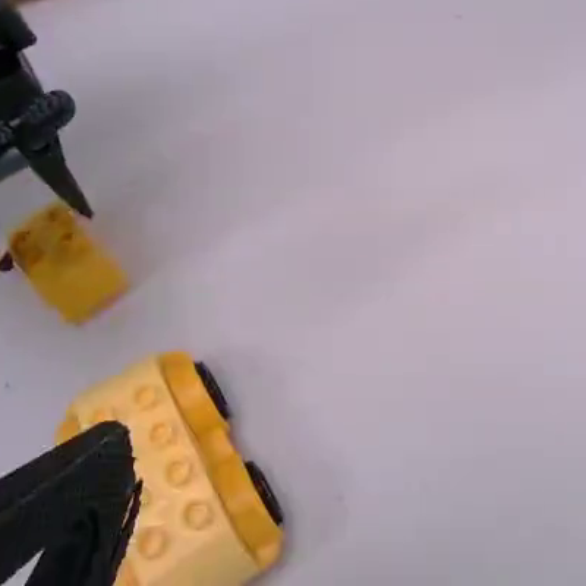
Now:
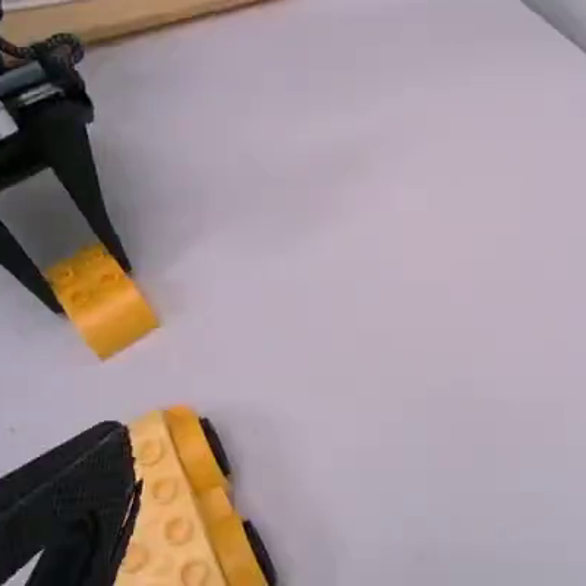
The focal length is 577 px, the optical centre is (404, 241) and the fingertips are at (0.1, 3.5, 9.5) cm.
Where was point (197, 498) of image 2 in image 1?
[196, 441]
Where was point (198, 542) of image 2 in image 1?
[200, 483]
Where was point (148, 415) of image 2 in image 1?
[141, 363]
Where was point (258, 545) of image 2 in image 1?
[262, 485]
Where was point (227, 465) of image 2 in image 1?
[226, 408]
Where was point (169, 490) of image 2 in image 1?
[166, 433]
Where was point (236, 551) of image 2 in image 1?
[239, 491]
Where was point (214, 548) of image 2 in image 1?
[217, 489]
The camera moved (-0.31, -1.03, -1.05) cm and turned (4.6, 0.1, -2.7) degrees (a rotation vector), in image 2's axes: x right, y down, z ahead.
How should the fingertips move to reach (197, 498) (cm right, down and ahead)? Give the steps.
Match in image 1: (196, 441)
Lens distortion: small
Corrected for the turn = (196, 441) rotated by (-4.6, -0.1, 2.7) degrees = (178, 484)
Disparity in x = 178 - 197 = -19 px
Pixels from centre = 178 - 404 = -226 px
Depth = (focal length * move right - pixels from centre * move ahead) / disparity = (577 * (-0.31) - (-226) * (-1.05)) / (-19) = (-178.87 - 237.3) / (-19) = -416.17 / (-19) = 21.9 cm
Right of the camera ~ -8.0 cm
Down from the camera ~ 9.9 cm
From the fingertips = (right, down, depth) - fingertips = (-8.0, 9.9, 21.9) - (0.1, 3.5, 9.5) = (-8.1, 6.4, 12.4) cm
Would closing now pinch that exact spot? no
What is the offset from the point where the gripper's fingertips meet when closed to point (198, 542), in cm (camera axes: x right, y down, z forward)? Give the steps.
Match in image 1: (200, 483)
Lens distortion: small
Corrected for the turn = (200, 483) rotated by (-4.6, -0.1, 2.7) degrees = (178, 529)
Disparity in x = 178 - 198 = -20 px
Pixels from centre = 178 - 404 = -226 px
Depth = (focal length * move right - pixels from centre * move ahead) / disparity = (577 * (-0.31) - (-226) * (-1.05)) / (-20) = (-178.87 - 237.3) / (-20) = -416.17 / (-20) = 20.8 cm
Right of the camera ~ -7.5 cm
Down from the camera ~ 11.0 cm
From the fingertips = (right, down, depth) - fingertips = (-7.5, 11.0, 20.8) - (0.1, 3.5, 9.5) = (-7.6, 7.5, 11.3) cm
Would closing now pinch that exact spot? no
